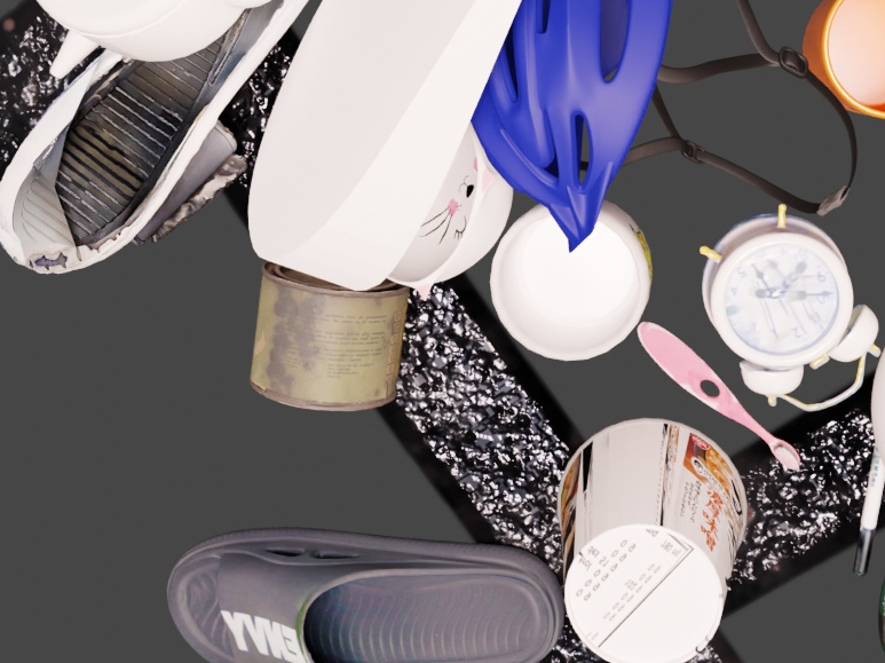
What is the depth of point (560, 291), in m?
0.59
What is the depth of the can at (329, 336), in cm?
64.3
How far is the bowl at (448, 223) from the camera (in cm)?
62.6
